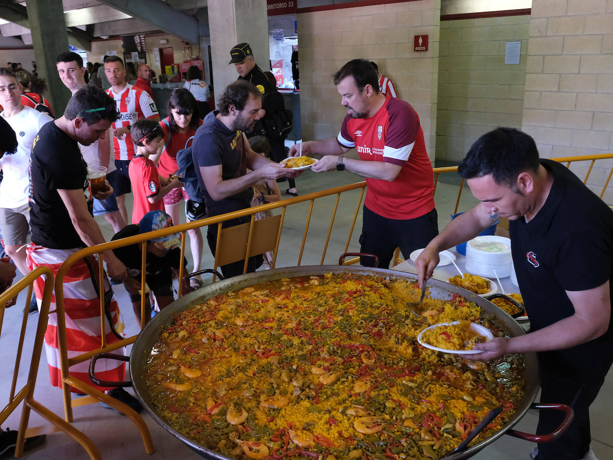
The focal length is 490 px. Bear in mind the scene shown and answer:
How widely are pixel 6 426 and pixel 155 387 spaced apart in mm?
1893

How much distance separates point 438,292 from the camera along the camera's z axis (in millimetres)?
2474

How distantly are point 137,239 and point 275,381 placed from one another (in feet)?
4.30

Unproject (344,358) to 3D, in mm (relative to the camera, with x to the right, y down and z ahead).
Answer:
(161, 534, 2039)

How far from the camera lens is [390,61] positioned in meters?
8.77

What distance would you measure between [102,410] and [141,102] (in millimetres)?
3767

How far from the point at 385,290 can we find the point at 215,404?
1.11 m

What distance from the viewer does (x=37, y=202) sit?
2832mm

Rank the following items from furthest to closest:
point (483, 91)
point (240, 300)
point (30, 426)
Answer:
point (483, 91), point (30, 426), point (240, 300)

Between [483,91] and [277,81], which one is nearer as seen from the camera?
[483,91]

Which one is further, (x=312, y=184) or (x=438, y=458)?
(x=312, y=184)

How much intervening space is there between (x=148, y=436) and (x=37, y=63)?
495 inches

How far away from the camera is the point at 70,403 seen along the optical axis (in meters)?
2.81

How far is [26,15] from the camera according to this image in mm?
19355

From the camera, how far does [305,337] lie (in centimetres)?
220

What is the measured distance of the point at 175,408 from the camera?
178cm

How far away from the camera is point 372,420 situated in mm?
1668

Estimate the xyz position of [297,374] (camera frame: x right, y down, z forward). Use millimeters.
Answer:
(-34, 573, 1941)

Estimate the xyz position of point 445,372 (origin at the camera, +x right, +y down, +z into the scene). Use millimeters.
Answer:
(554, 567, 1937)

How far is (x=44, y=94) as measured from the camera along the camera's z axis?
11.7m

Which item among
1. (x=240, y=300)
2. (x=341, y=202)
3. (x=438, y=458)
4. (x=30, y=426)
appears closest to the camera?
(x=438, y=458)

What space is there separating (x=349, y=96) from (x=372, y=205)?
819 mm

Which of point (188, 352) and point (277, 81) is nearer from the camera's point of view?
point (188, 352)
